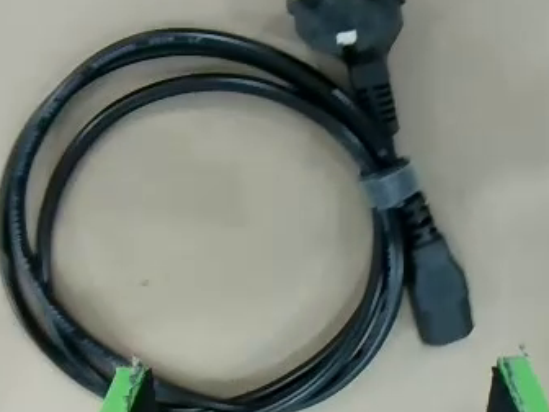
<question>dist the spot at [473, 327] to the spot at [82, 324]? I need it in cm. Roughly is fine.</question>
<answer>Looks like 16 centimetres.</answer>
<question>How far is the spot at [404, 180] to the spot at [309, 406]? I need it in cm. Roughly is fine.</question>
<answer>The distance is about 10 centimetres.</answer>
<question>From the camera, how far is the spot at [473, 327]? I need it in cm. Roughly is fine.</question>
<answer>22 centimetres, roughly.</answer>
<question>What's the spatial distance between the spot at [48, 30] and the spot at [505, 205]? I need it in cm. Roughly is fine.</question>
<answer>About 19 centimetres apart.</answer>
